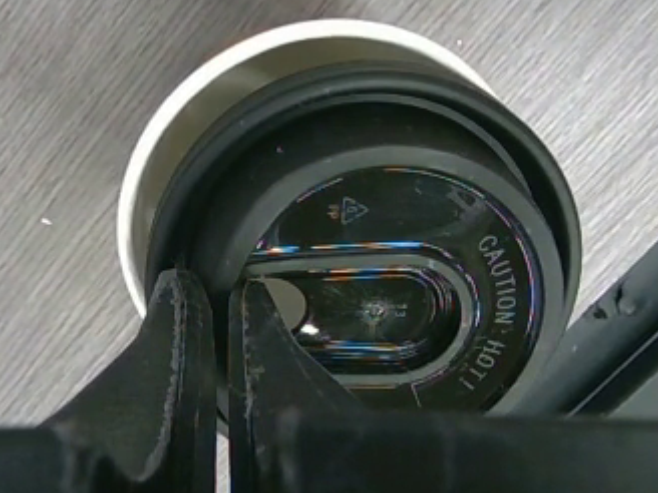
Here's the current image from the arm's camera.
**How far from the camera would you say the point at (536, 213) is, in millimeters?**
Its depth is about 145 millimeters.

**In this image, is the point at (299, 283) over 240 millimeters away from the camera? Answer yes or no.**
no

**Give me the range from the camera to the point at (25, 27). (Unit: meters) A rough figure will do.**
The depth is 0.22 meters.

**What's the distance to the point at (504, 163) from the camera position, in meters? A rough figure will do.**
Its depth is about 0.15 meters.

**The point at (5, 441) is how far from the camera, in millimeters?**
Depth: 33 millimeters.

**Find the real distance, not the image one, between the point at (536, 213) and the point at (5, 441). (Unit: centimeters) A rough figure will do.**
That's roughly 12 centimeters.

